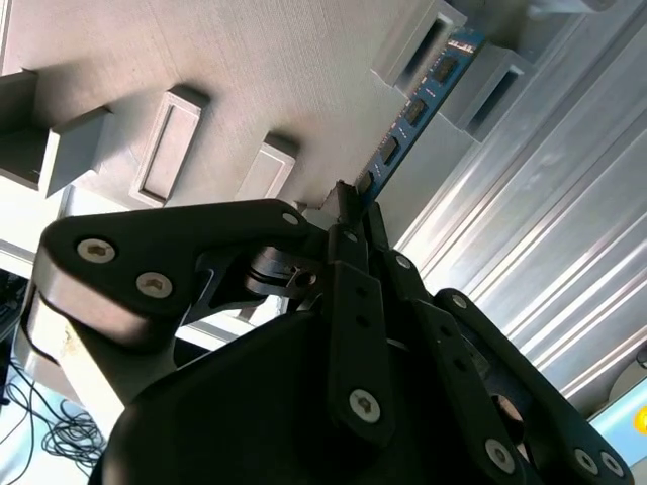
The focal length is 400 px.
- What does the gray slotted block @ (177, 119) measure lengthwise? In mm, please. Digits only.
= 60
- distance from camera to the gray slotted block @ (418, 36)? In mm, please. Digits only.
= 151
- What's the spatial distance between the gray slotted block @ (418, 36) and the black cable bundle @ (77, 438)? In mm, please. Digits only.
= 1845
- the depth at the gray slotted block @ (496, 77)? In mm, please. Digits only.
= 158
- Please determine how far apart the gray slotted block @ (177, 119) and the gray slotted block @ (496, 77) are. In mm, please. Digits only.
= 137
